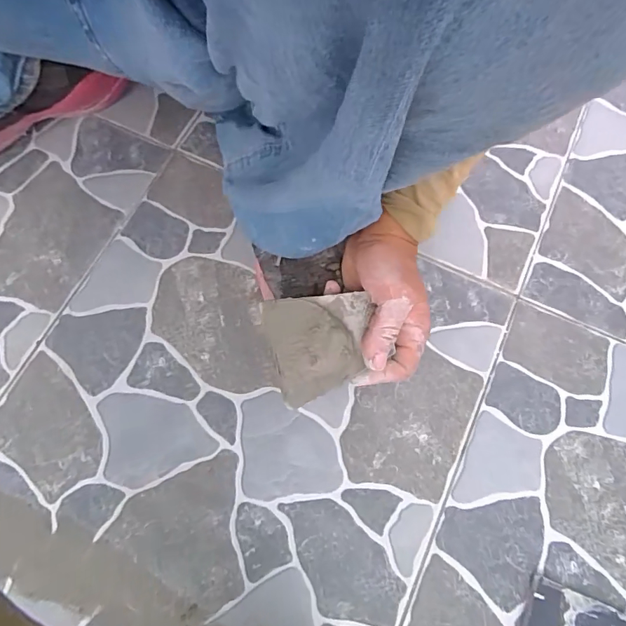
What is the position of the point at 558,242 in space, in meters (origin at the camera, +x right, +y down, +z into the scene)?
(0.258, -0.074, 0.468)

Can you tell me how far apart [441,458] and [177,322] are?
27.8 centimetres

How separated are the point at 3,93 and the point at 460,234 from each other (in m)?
0.464

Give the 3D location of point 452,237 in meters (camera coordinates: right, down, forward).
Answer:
(0.147, -0.079, 0.467)

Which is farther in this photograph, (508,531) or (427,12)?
(508,531)

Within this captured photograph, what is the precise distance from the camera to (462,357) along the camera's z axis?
42.6cm

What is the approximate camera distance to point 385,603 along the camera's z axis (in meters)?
0.358

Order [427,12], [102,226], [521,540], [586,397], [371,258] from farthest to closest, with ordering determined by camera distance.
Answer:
[102,226] > [586,397] > [521,540] > [371,258] > [427,12]

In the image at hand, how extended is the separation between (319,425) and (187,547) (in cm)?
15.0

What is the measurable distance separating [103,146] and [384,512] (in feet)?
1.582

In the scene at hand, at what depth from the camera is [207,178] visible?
1.602ft

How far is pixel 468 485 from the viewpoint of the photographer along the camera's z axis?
0.387 metres

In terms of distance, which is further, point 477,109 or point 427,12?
point 477,109

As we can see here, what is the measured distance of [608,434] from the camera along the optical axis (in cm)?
40.7

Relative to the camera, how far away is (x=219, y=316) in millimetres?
432

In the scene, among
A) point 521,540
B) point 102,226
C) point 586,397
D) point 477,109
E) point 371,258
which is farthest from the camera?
point 102,226

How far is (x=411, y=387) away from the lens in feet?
1.357

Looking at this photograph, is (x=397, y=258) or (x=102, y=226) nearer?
(x=397, y=258)

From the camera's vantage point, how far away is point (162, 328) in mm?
427

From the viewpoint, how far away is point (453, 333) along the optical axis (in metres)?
0.433

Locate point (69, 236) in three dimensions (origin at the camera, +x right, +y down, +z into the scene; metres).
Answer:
(-0.255, -0.080, 0.460)

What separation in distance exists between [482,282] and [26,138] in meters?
0.525

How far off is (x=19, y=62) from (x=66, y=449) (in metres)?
0.357
